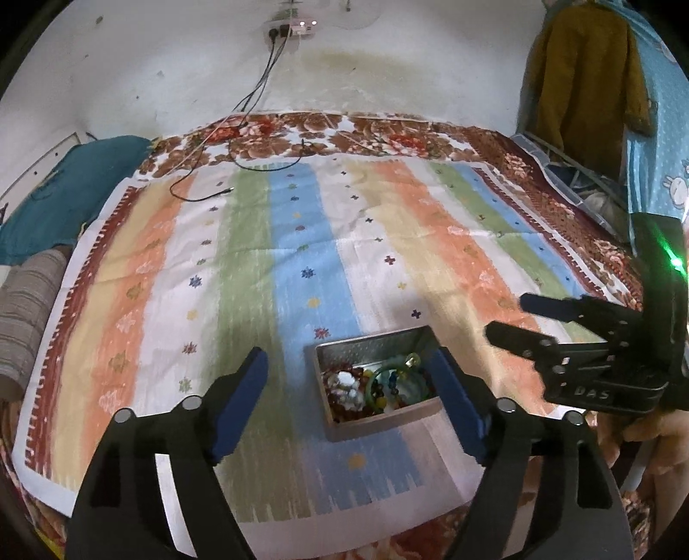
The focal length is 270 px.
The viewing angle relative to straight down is 43°.
